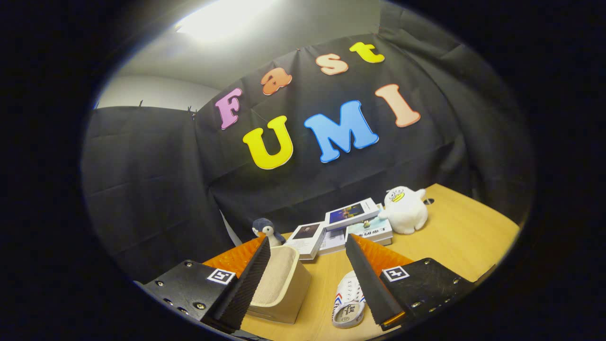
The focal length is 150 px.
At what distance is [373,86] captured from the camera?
733 millimetres

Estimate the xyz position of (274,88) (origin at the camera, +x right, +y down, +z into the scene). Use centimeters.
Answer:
(-23.1, -69.8, 90.2)

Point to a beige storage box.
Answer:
(280, 284)

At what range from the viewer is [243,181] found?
105.8 cm

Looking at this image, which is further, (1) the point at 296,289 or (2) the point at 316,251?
(2) the point at 316,251

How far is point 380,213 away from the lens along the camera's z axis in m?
0.53

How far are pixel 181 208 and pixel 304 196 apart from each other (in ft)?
2.89

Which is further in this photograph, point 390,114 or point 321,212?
point 321,212

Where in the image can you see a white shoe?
(349, 300)

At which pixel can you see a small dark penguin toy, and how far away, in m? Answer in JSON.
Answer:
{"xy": [267, 230], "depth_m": 0.645}

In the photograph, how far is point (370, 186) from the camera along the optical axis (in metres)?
0.86

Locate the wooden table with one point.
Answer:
(455,241)

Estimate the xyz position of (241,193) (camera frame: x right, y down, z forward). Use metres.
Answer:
(-0.494, 0.145, 1.079)

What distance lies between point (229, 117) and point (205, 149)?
37.8 cm

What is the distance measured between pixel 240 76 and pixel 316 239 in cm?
295.3

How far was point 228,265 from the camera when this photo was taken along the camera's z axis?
0.269 ft

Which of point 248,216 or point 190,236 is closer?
point 190,236

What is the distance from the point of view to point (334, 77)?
0.79 meters

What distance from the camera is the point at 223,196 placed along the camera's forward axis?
1.11m

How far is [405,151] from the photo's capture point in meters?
0.76

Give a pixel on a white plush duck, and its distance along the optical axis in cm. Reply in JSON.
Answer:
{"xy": [405, 208], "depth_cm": 45.2}

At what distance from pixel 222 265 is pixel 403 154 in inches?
37.08
